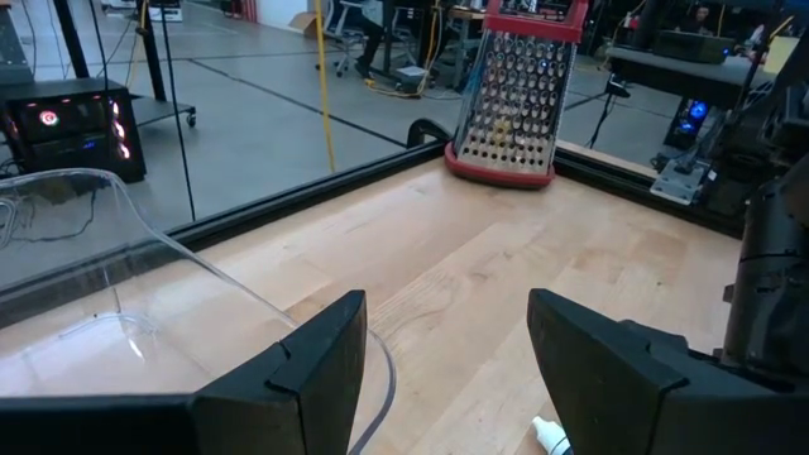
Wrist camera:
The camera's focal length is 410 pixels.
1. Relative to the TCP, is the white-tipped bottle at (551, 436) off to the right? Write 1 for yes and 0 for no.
1
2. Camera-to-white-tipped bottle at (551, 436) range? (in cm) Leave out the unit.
24
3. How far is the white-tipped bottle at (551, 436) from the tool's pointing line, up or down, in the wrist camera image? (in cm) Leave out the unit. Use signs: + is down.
14
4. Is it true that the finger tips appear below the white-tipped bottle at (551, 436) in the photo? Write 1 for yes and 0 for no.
0
